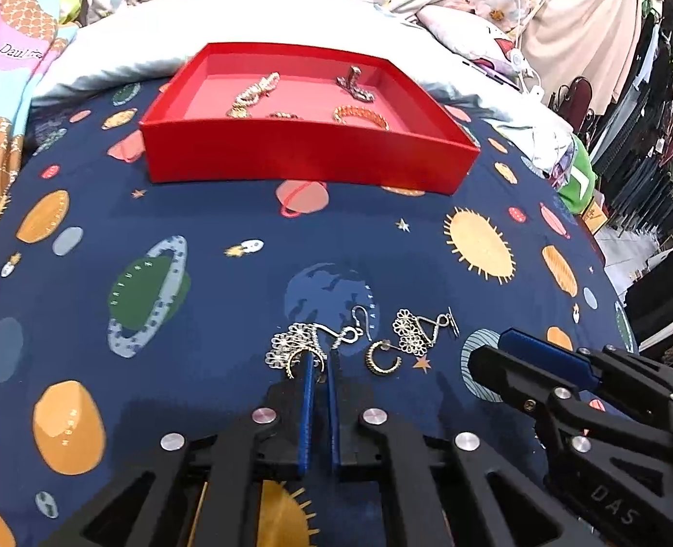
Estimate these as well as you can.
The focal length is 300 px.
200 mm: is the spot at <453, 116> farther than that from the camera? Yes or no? yes
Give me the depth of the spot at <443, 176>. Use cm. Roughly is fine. 22 cm
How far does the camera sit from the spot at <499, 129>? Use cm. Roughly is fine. 47 cm
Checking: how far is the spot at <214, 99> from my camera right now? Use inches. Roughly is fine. 10 in
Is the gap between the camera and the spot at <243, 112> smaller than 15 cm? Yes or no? no
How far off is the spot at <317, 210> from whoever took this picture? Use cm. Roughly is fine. 19 cm
